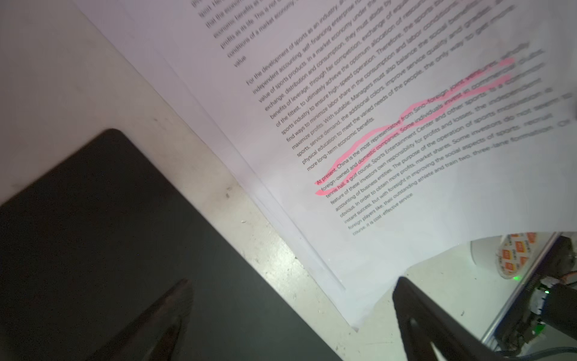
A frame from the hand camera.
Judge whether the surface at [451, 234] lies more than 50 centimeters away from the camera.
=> no
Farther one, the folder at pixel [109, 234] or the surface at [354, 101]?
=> the surface at [354, 101]
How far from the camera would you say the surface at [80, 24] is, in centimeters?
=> approx. 10.6 centimeters
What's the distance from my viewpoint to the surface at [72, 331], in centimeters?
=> approx. 12.2 centimeters
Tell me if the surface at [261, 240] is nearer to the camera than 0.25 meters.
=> yes
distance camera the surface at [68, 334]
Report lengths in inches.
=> approx. 4.8 inches
